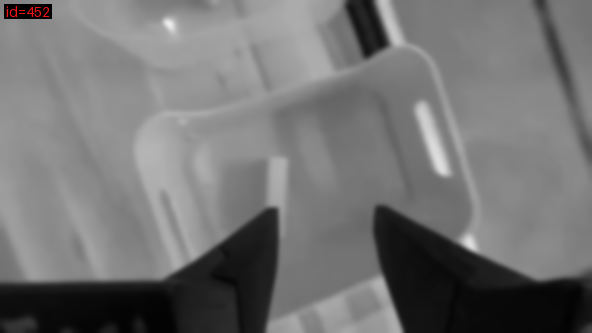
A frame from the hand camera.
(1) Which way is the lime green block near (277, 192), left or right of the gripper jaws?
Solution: left
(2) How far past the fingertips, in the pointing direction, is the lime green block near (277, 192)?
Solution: ~4.6 in
